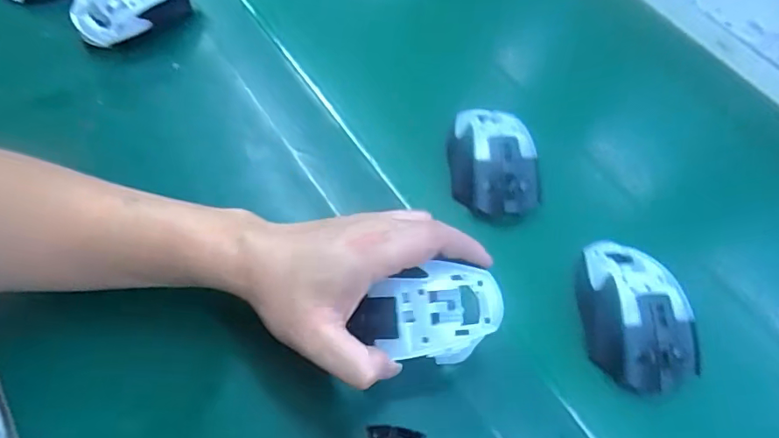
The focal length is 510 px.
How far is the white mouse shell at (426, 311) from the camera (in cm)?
32.0
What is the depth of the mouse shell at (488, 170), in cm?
44.2
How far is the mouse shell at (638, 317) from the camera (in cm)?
37.9
